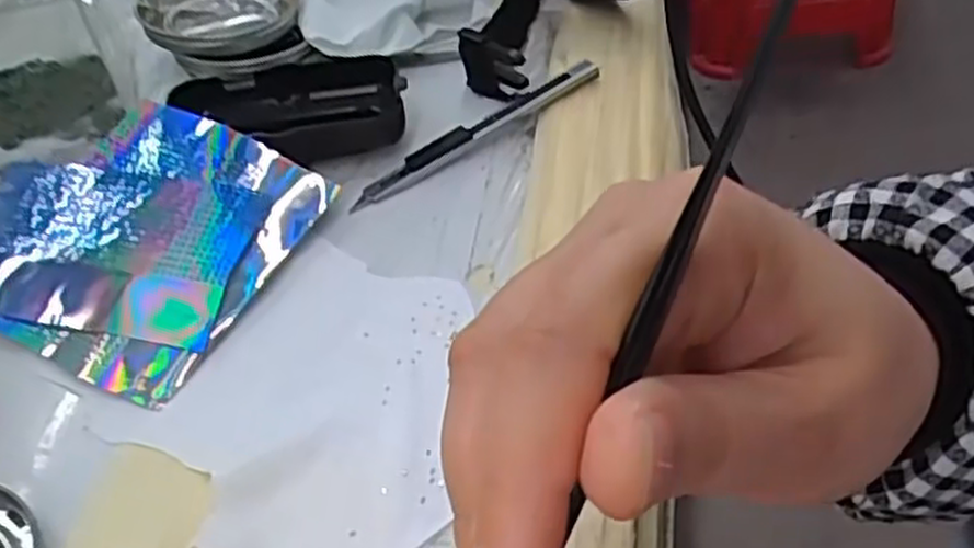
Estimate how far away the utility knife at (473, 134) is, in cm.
40.4
